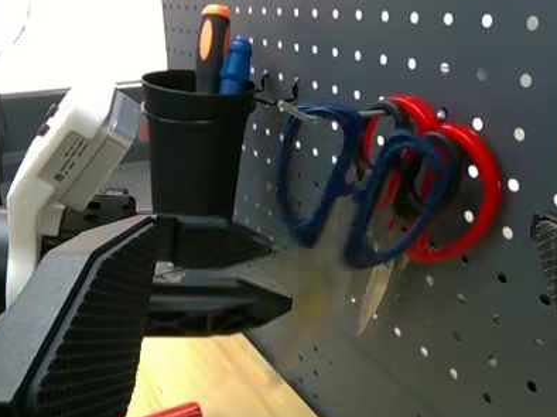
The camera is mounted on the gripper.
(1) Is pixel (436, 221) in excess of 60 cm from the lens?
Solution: No
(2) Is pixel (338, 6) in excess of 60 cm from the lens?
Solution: No
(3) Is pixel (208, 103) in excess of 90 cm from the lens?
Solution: No
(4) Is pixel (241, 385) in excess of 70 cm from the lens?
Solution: No
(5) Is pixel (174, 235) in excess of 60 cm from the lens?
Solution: No
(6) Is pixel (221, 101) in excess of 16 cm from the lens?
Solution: Yes
